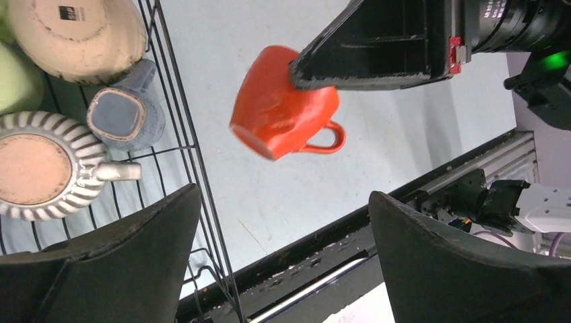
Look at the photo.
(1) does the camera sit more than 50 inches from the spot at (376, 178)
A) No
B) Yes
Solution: A
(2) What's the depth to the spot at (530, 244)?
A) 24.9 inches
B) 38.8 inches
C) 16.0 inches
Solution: A
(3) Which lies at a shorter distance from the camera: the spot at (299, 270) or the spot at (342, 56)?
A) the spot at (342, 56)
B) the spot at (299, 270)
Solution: A
